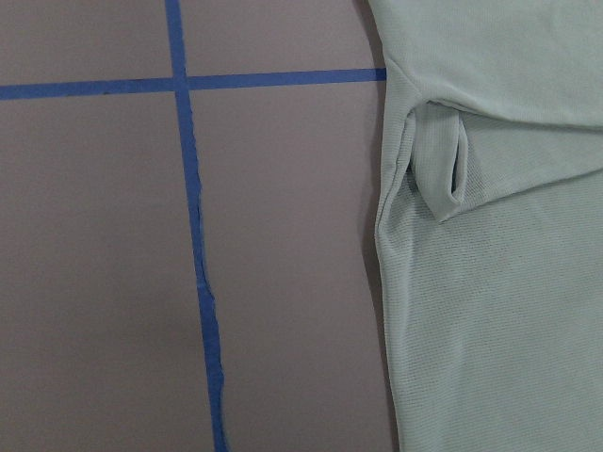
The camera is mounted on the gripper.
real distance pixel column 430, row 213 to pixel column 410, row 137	5.4 cm
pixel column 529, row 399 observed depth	28.9 cm
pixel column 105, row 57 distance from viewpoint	28.6 cm
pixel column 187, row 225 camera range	27.4 cm
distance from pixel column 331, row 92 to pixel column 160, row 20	12.7 cm
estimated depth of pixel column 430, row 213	30.2 cm
